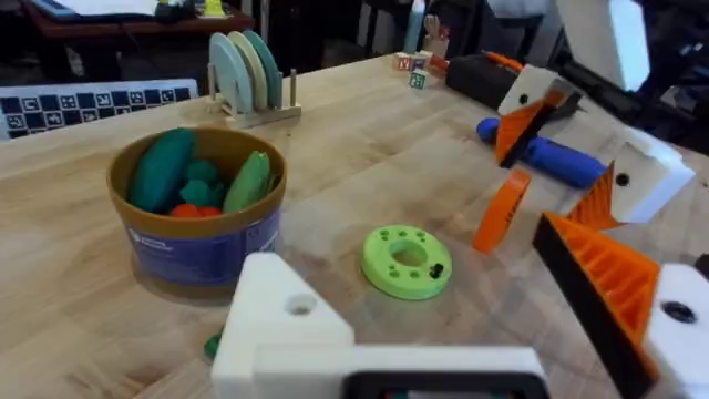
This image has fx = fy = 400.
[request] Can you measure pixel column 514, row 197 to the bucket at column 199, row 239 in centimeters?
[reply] 29.4 cm
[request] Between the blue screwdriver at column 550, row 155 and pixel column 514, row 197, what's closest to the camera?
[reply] Pixel column 514, row 197
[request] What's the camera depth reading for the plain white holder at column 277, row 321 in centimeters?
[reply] 10.3 cm
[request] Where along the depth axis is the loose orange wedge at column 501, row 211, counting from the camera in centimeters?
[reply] 40.5 cm
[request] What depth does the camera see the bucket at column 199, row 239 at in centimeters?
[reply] 28.4 cm
